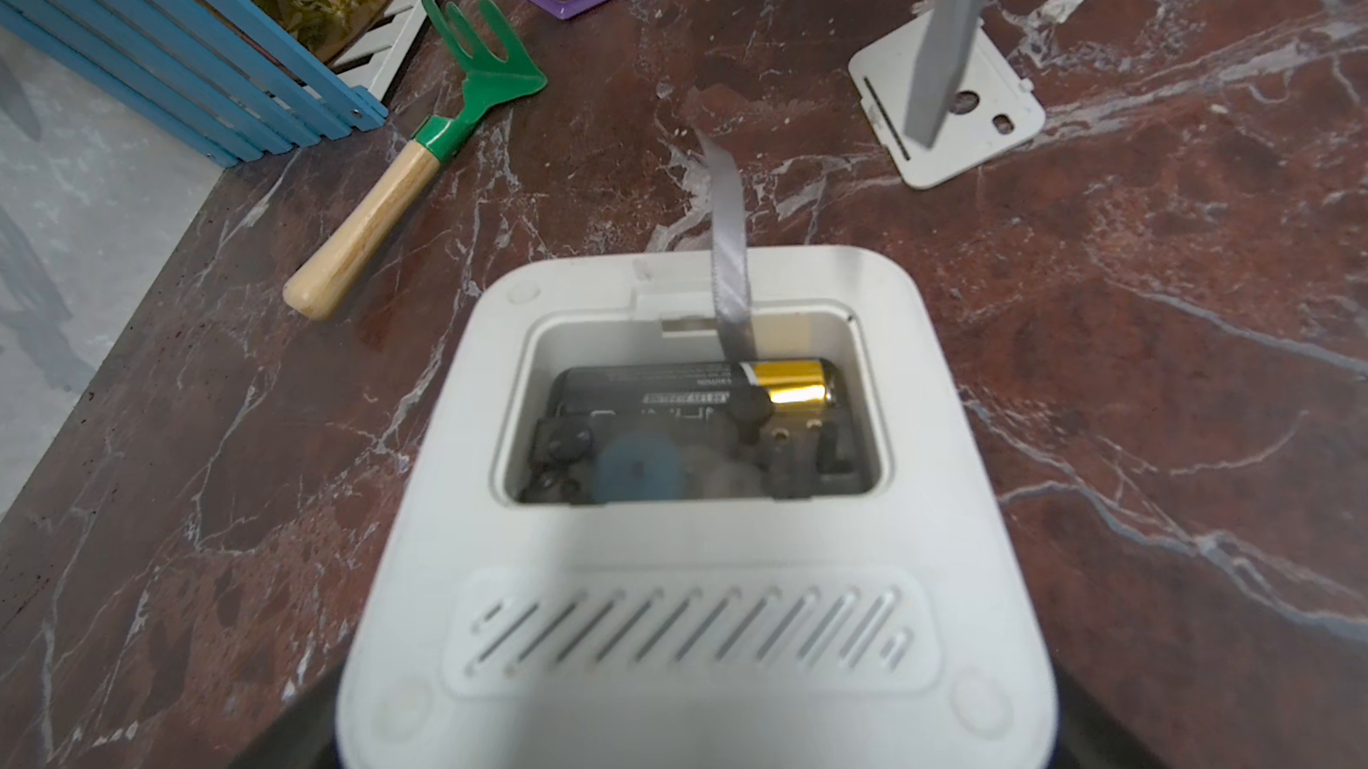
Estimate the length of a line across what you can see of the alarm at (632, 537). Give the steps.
Physical size ≈ 8.1 cm
Edges: (389, 537), (1008, 537)
Size in pixels = 1008 − 389 = 619 px
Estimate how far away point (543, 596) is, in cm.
7.2
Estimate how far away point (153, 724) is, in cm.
21.7
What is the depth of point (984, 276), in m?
0.145
